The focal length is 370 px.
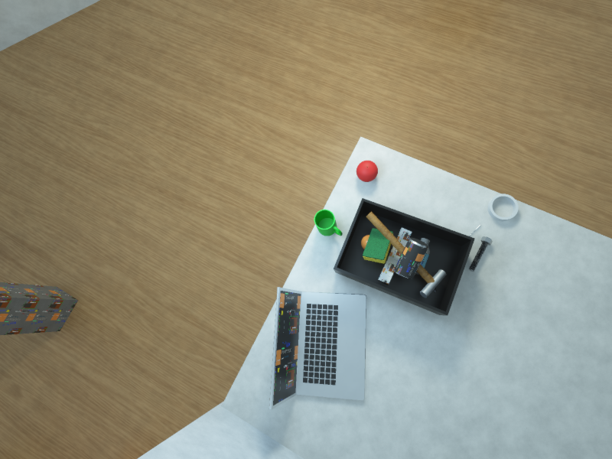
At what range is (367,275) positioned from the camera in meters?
1.32

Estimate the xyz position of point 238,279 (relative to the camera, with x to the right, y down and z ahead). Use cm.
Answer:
(-36.5, 27.0, 200.8)

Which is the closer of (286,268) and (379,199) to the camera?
(379,199)

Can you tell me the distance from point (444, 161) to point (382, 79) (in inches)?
23.59

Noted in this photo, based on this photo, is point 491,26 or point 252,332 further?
point 491,26

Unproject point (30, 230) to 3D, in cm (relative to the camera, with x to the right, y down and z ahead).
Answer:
(-166.7, 0.7, 225.2)

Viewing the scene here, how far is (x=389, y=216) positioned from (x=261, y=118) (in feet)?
3.98

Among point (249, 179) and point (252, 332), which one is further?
point (249, 179)

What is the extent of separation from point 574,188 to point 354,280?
1351mm

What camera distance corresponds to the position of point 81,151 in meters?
2.32

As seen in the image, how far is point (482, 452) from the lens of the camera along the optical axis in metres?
1.16

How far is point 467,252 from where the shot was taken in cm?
117.7

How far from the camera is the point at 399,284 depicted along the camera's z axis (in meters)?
1.30

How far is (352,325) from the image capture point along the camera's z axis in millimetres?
1283

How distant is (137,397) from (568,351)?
1.94 m

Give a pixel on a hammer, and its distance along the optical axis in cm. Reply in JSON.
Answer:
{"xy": [400, 250], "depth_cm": 123.0}

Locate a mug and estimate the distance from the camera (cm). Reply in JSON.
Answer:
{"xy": [326, 222], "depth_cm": 138.1}

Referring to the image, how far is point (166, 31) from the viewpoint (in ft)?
7.96

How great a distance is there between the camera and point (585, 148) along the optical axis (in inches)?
74.90
